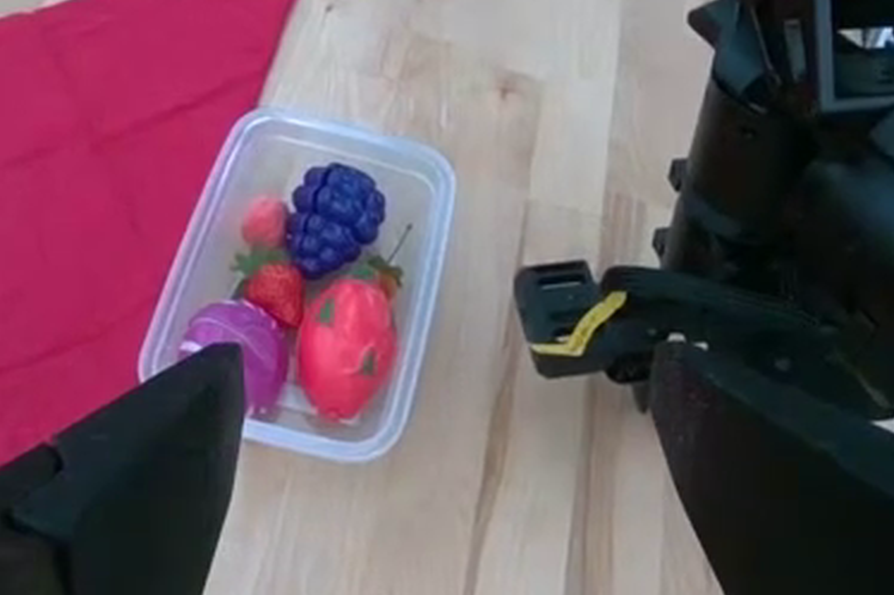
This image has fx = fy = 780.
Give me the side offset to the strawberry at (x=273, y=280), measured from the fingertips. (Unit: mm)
66 mm to the left
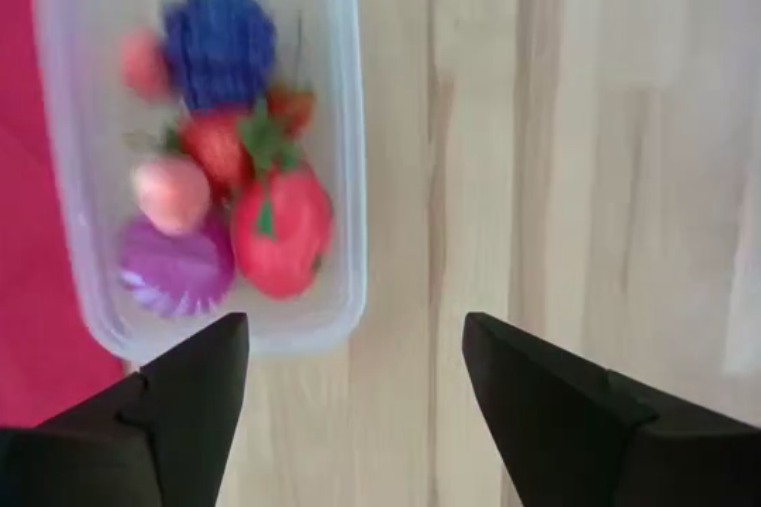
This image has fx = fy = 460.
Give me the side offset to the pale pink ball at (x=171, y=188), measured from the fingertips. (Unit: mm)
66 mm to the left
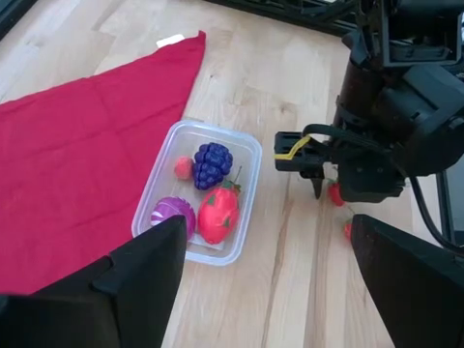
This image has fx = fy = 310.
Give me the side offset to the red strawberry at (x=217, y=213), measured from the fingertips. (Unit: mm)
40 mm to the left
